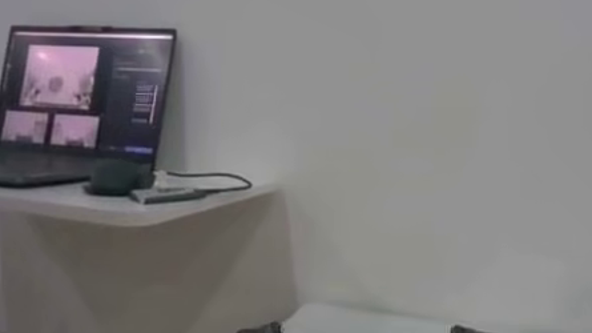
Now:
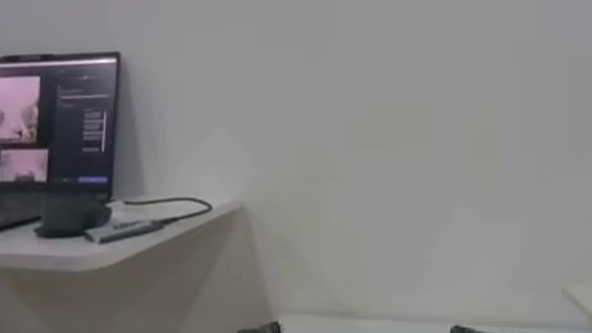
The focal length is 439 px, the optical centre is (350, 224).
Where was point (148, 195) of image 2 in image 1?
[189, 170]
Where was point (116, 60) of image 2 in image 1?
[172, 37]
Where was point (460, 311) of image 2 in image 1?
[489, 316]
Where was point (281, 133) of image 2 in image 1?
[325, 121]
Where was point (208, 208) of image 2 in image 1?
[248, 185]
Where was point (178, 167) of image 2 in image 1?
[221, 145]
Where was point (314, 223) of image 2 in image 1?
[349, 212]
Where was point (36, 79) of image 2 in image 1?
[95, 49]
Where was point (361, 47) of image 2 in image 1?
[414, 40]
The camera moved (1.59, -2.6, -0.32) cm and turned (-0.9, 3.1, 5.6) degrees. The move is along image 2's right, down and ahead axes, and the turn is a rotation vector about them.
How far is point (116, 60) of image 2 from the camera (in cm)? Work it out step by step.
Match in image 1: (172, 37)
Lens distortion: small
Corrected for the turn = (172, 37) rotated by (0.9, -3.1, -5.6) degrees = (124, 44)
Disparity in y = 44 - 60 = -16 px
Pixels from centre = 44 - 224 = -180 px
Depth = (focal length × move down - pixels from centre × move ahead) / disparity = (439 × (-2.6) - (-180) × (-0.32)) / (-16) = (-1141.4 - 57.6) / (-16) = -1199 / (-16) = 74.9 cm
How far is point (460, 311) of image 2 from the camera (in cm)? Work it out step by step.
Match in image 1: (489, 316)
Lens distortion: small
Corrected for the turn = (489, 316) rotated by (0.9, -3.1, -5.6) degrees = (471, 295)
Disparity in y = 295 - 311 = -16 px
Pixels from centre = 295 - 224 = 71 px
Depth = (focal length × move down - pixels from centre × move ahead) / disparity = (439 × (-2.6) - 71 × (-0.32)) / (-16) = (-1141.4 - (-22.72)) / (-16) = -1118.68 / (-16) = 69.9 cm
